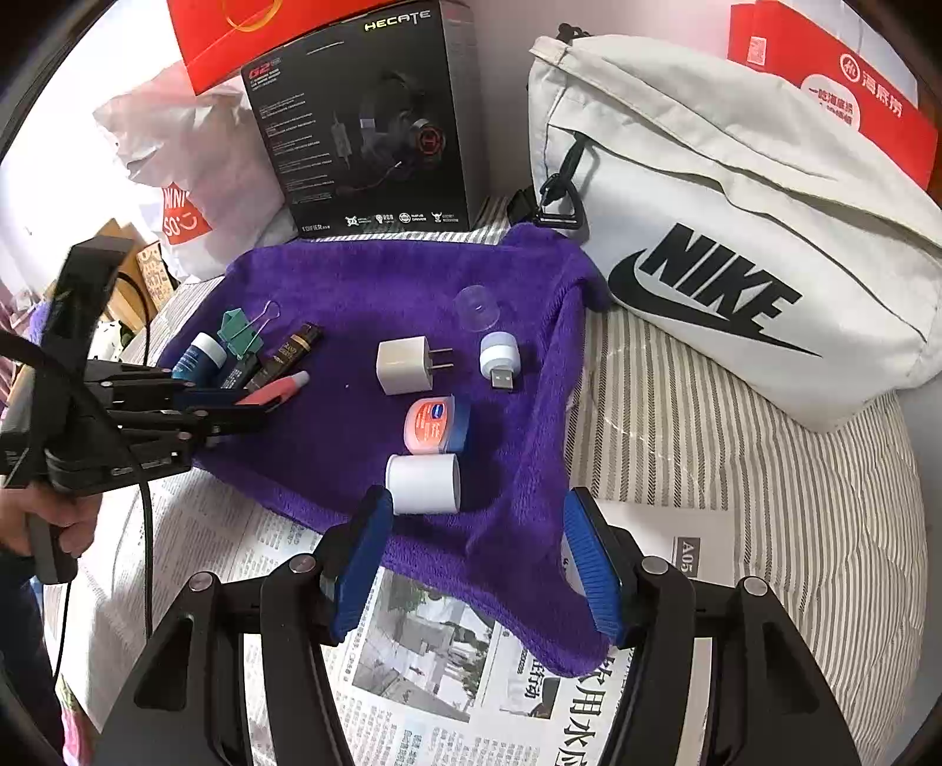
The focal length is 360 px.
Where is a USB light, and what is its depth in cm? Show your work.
Position in the image: (498, 357)
Edges: (500, 331), (500, 388)
Size in the image = 388 − 331 = 57 px
Physical size ≈ 3.4 cm
Distance = focal length × physical size / size in the image = 360 × 3.4 / 57 = 21.5 cm
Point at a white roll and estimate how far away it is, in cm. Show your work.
Position in the image: (424, 484)
Edges: (422, 455), (424, 515)
Size in the image = √((424 − 422)² + (515 − 455)²) = 60 px
Physical size ≈ 2.8 cm
Distance = focal length × physical size / size in the image = 360 × 2.8 / 60 = 16.8 cm
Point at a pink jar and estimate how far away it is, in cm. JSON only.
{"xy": [433, 425], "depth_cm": 18.3}
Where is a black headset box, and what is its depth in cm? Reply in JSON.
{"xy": [377, 118], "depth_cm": 23.5}
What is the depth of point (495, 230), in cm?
32.9
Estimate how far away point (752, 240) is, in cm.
13.6
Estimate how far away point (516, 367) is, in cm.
20.6
